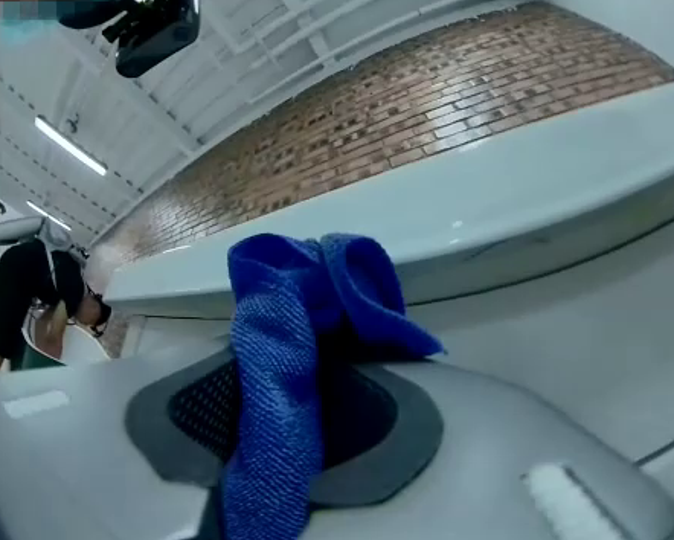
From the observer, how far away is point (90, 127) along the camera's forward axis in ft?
4.949

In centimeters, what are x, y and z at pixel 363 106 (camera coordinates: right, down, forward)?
(16.3, -78.4, 95.9)

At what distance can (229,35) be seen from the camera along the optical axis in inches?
41.92

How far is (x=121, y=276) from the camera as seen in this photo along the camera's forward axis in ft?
0.677

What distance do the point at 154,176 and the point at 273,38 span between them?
2627 mm

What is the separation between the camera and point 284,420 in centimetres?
7.8

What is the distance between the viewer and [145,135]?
1.835m

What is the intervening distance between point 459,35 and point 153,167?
11.863ft

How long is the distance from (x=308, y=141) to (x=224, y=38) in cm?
128.2

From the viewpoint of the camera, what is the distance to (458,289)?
0.104m

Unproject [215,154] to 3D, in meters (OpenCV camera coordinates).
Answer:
(-1.031, -0.979, 1.630)

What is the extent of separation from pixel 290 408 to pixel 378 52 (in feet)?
6.036

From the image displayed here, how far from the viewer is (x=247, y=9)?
932mm

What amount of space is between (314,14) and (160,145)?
7.633 ft

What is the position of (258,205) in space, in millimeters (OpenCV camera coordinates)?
(-367, -301, 1009)

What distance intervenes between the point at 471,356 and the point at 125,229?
11.647 ft

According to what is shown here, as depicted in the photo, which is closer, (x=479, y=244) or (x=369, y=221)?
(x=479, y=244)

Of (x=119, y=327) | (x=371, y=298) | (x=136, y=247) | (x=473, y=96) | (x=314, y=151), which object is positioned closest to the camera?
(x=371, y=298)

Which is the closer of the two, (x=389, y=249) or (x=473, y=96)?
(x=389, y=249)

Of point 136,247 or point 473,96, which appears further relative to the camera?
point 136,247

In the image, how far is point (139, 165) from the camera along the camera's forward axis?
2253mm

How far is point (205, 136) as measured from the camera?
6.702 feet

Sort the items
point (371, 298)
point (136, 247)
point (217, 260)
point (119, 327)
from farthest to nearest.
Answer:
point (136, 247)
point (119, 327)
point (217, 260)
point (371, 298)
